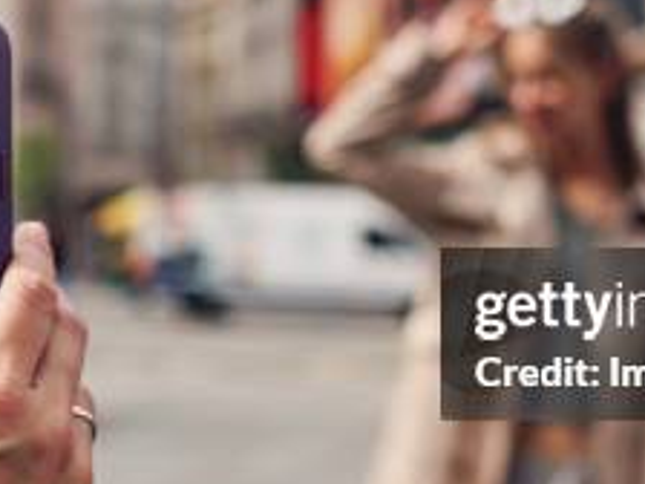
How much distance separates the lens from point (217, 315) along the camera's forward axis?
20230 mm

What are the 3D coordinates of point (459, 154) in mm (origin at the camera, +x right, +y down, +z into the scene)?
(233, -151, 2308)

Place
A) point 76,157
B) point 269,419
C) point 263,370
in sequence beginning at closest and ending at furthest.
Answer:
point 269,419
point 263,370
point 76,157

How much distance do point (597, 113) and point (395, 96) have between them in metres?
0.32

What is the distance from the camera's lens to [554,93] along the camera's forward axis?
6.84 ft

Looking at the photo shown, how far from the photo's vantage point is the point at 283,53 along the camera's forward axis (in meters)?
39.0

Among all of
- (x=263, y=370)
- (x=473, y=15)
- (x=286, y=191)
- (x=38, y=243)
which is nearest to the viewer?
(x=38, y=243)

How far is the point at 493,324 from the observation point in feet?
2.97

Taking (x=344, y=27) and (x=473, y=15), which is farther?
(x=344, y=27)

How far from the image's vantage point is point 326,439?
292 inches

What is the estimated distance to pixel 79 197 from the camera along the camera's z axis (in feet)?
92.3

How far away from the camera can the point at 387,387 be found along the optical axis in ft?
34.3

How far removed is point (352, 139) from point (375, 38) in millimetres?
32706

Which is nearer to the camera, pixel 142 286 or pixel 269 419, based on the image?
pixel 269 419

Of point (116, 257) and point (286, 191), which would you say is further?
point (116, 257)

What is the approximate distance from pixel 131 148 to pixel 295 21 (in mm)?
10810

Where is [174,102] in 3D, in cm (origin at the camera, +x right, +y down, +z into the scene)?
(-326, -307, 2944)

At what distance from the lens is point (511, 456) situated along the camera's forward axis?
2.21m

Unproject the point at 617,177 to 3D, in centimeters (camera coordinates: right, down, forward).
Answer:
(46, -10, 214)

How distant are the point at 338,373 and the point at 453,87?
9.52 meters

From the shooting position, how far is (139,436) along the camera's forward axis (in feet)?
23.9

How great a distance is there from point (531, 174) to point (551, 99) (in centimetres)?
13

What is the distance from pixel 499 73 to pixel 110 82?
1393cm
